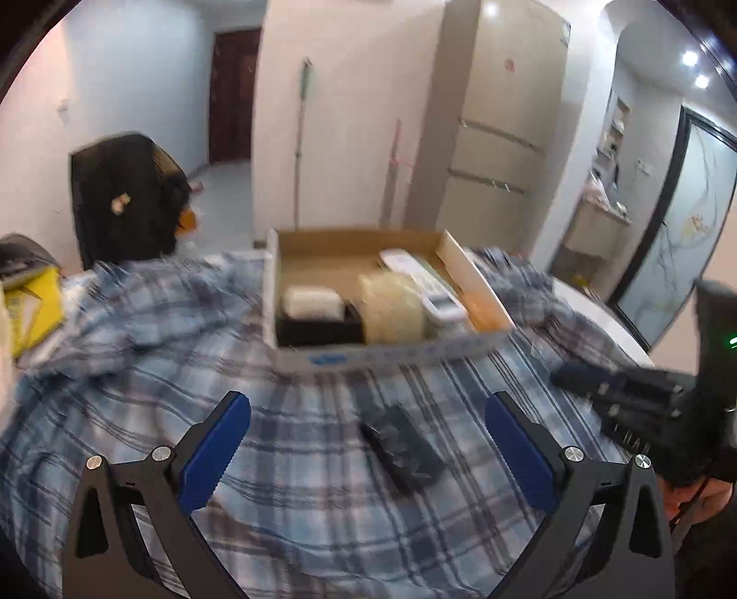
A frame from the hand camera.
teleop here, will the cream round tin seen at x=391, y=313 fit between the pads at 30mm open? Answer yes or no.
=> no
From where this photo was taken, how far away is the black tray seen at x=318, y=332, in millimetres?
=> 220mm
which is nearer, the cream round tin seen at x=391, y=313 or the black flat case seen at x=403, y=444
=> the black flat case
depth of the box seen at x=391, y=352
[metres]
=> 0.233m
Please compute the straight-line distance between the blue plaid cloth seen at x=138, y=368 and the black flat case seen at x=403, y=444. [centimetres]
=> 23.6cm
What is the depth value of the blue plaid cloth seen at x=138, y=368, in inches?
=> 7.5in
